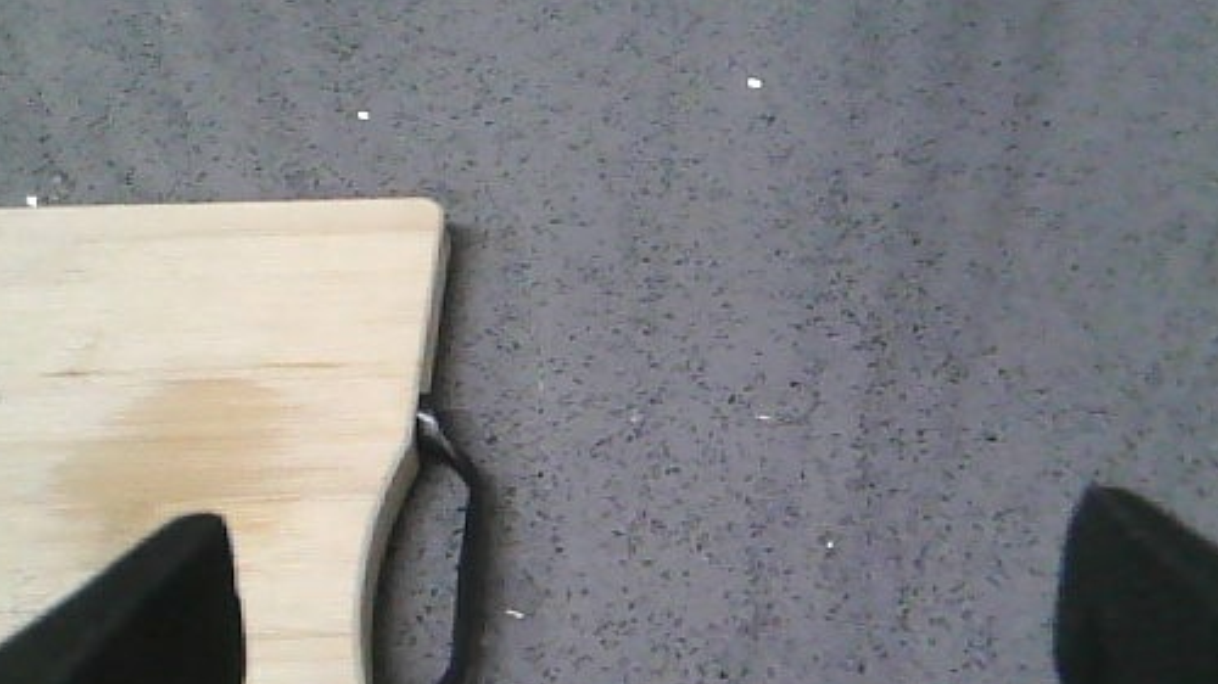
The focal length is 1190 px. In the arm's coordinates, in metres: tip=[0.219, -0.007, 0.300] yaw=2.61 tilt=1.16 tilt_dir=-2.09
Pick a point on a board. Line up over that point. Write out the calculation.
Board: at (96, 373)
Where the gripper would land: below the picture
Gap right in the picture ~ -0.171 m
Gap up in the picture ~ 0.172 m
Picture right, in the arm's axes = (cos(yaw), sin(yaw)) = (cos(2.61), sin(2.61)) = (-0.862, 0.507)
Picture up, in the arm's axes = (-sin(yaw), cos(yaw)) = (-0.507, -0.862)
Move = gap right * picture right + gap up * picture up = -0.171 * (-0.862, 0.507) + 0.172 * (-0.507, -0.862) = (0.060, -0.235) m
Goal = tip + move = (0.219, -0.007) + (0.060, -0.235) = (0.279, -0.242) m
Length of the move = sqrt(0.060**2 + (-0.235)**2) = 0.243 m
Lined up already (within 0.02 m)? 0.243 >= 0.02, so no
